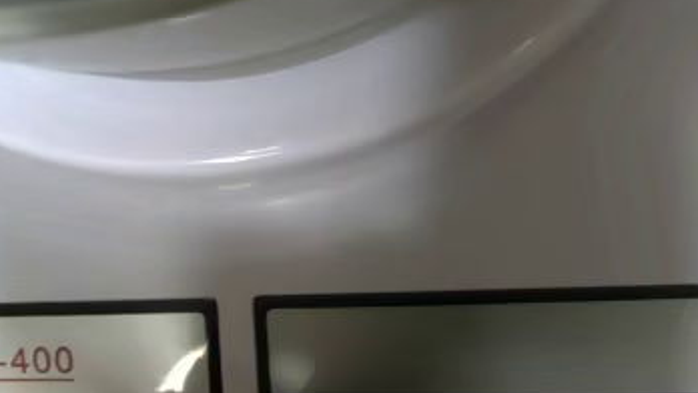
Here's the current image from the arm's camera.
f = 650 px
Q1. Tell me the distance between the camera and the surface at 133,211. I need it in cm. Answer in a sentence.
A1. It's about 10 cm away.

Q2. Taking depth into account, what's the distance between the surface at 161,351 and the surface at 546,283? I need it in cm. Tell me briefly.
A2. Roughly 6 cm in a straight line.

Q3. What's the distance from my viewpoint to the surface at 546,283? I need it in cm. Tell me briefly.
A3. 9 cm from the camera.

